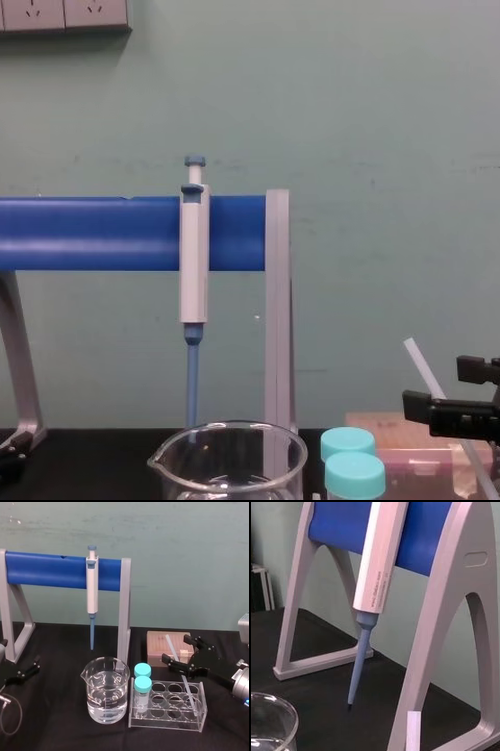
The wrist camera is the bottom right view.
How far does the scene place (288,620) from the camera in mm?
525

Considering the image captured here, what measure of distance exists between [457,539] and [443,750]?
0.22 metres

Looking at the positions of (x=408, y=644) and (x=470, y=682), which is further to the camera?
(x=408, y=644)

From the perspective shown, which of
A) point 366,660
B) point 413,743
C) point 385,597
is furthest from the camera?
point 366,660

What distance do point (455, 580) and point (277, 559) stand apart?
1.52 m

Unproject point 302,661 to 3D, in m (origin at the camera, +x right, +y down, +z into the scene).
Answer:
(-0.113, 0.056, 0.570)

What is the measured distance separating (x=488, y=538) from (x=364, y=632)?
0.469ft

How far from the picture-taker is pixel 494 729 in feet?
1.28

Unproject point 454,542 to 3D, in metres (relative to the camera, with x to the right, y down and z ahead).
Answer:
(0.061, -0.064, 0.270)

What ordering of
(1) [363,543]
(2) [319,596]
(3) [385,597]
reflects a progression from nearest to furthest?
(3) [385,597] → (1) [363,543] → (2) [319,596]

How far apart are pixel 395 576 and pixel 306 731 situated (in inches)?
24.68

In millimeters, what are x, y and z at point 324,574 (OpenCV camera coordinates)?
(-184, -189, 1350)

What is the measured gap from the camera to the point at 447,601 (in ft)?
0.93

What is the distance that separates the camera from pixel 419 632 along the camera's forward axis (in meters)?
0.30

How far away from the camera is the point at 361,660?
0.35 metres

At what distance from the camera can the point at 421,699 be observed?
30.2 centimetres

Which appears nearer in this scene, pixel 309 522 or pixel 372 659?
pixel 309 522

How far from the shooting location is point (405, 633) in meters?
1.00

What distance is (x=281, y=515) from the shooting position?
1527mm

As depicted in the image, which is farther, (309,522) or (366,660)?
(366,660)

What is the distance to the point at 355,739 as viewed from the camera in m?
0.41

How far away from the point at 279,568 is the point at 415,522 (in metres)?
1.46

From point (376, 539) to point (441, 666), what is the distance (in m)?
0.62
